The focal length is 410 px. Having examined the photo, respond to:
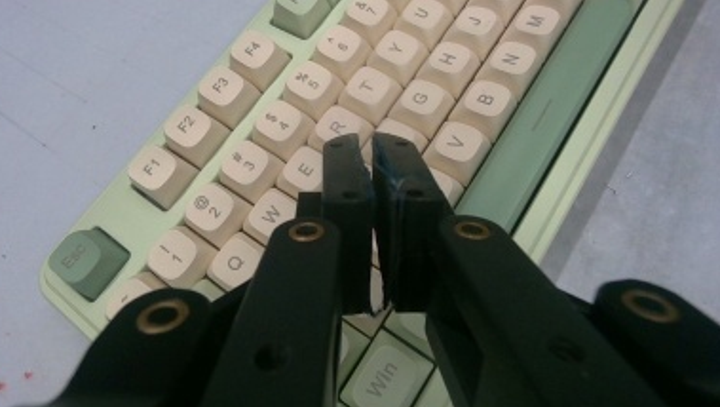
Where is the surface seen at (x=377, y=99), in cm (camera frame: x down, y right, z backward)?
(-3.6, 0.6, -14.4)

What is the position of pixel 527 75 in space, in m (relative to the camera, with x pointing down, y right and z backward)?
(-0.044, 0.057, -0.141)

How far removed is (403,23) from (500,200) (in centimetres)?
7.7

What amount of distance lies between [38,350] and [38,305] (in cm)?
1.9

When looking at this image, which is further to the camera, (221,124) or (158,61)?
(158,61)

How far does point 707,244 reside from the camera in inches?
5.46

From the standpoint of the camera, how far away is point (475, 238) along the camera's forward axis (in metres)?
0.077

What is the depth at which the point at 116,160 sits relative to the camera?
19.2cm

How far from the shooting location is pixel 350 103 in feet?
0.477

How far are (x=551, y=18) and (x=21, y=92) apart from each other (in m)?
0.268

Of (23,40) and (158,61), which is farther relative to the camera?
(23,40)

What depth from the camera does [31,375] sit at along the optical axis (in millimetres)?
157

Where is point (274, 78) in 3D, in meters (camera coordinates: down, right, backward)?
(-0.048, -0.033, -0.156)

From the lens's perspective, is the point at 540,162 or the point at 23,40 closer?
the point at 540,162

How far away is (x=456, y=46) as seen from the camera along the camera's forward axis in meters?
0.148

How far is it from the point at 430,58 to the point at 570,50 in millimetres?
47

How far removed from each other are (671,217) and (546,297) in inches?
4.47

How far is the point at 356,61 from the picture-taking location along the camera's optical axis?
0.152 meters

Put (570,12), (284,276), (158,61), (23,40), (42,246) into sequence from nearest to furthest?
(284,276)
(570,12)
(42,246)
(158,61)
(23,40)

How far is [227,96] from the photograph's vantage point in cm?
14.7

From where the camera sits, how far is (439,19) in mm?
154

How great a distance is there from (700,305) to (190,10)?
0.261 metres

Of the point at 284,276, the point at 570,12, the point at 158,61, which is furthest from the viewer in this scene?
the point at 158,61
